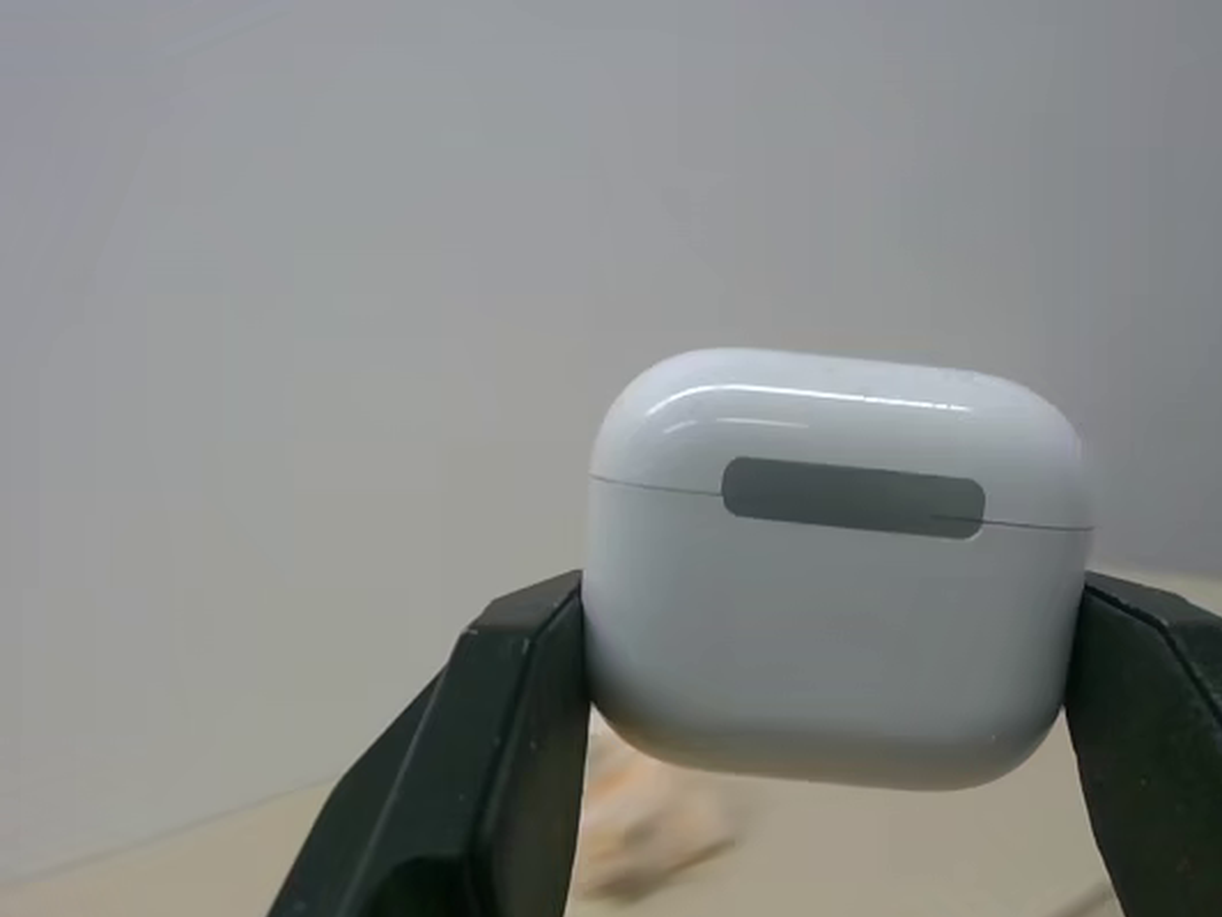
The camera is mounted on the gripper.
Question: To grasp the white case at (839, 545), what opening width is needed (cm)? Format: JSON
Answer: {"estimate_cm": 4.7}

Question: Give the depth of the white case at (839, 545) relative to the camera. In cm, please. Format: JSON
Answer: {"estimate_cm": 8.5}

